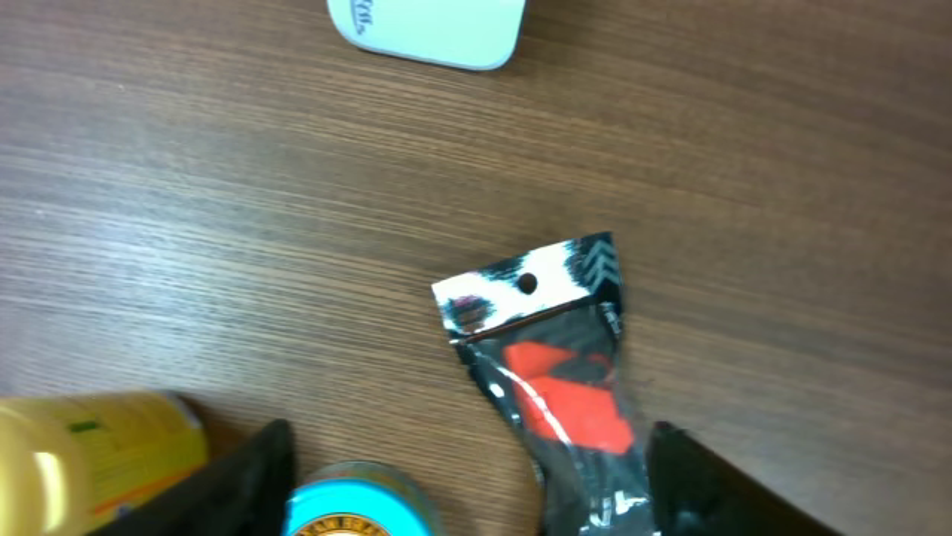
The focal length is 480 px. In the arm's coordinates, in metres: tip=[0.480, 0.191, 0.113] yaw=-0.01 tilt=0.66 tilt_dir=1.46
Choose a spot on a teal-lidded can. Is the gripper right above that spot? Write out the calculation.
Teal-lidded can: pixel (359, 499)
Spot straight below the gripper: (449, 406)
Error right in the image ≈ -0.033 m
Error up in the image ≈ -0.031 m
Image right, in the arm's axes = (cos(yaw), sin(yaw)) = (cos(-0.01), sin(-0.01)) = (1.000, -0.010)
Image up, in the arm's axes = (-sin(yaw), cos(yaw)) = (0.010, 1.000)
Move = error right × image right + error up × image up = -0.033 × (1.000, -0.010) + (-0.031) × (0.010, 1.000) = (-0.033, -0.031) m
Goal = tip + move = (0.480, 0.191) + (-0.033, -0.031) = (0.447, 0.160) m
Length of the move = √((-0.033)² + (-0.031)²) = 0.045 m
Lined up (within 0.02 m)? 0.045 ≥ 0.02, so no
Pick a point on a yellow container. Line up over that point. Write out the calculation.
Yellow container: pixel (97, 448)
Spot straight below the gripper: (449, 406)
Error right in the image ≈ -0.103 m
Error up in the image ≈ -0.009 m
Image right, in the arm's axes = (cos(yaw), sin(yaw)) = (cos(-0.01), sin(-0.01)) = (1.000, -0.010)
Image up, in the arm's axes = (-sin(yaw), cos(yaw)) = (0.010, 1.000)
Move = error right × image right + error up × image up = -0.103 × (1.000, -0.010) + (-0.009) × (0.010, 1.000) = (-0.103, -0.008) m
Goal = tip + move = (0.480, 0.191) + (-0.103, -0.008) = (0.377, 0.183) m
Length of the move = √((-0.103)² + (-0.008)²) = 0.103 m
Lined up before moving (within 0.02 m)? 0.103 ≥ 0.02, so no
